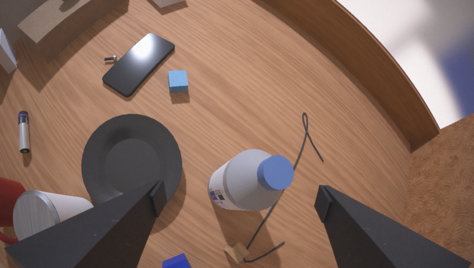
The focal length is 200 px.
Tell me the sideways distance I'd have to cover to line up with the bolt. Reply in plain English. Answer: The left/right displacement of the bolt relative to the tool tip is 23.5 centimeters left.
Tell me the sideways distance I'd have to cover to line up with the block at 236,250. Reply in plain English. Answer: The left/right displacement of the block at 236,250 relative to the tool tip is 0.5 centimeters left.
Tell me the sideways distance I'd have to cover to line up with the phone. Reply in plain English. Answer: The left/right displacement of the phone relative to the tool tip is 18.3 centimeters left.
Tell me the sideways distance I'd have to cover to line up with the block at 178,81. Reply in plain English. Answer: The left/right displacement of the block at 178,81 relative to the tool tip is 10.5 centimeters left.
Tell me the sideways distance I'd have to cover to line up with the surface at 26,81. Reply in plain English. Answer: The left/right displacement of the surface at 26,81 relative to the tool tip is 41.5 centimeters left.
